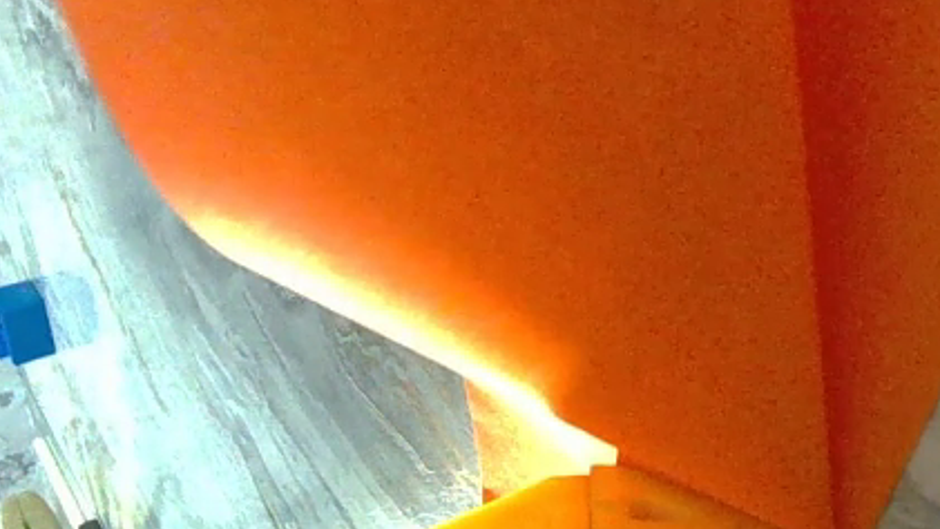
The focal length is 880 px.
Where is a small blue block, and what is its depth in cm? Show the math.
Position in the image: (16, 320)
Opposite edges: (7, 287), (28, 362)
Span in pixels = sqrt((28 - 7)^2 + (362 - 287)^2) = 78 px
Physical span: about 4.0 cm
Distance = focal length * physical span / span in pixels = 880 * 4.0 / 78 = 45.1 cm
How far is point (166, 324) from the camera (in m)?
0.242
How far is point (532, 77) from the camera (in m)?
0.081
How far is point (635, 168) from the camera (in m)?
0.075
